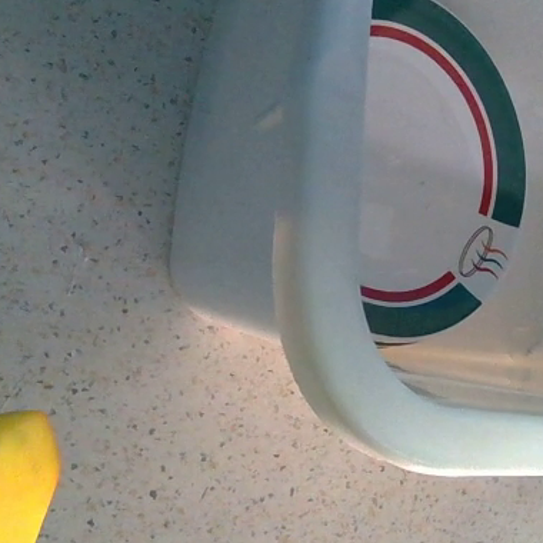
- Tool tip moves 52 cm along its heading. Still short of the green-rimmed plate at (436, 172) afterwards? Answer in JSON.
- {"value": false}
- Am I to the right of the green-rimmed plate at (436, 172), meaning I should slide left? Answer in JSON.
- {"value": false}
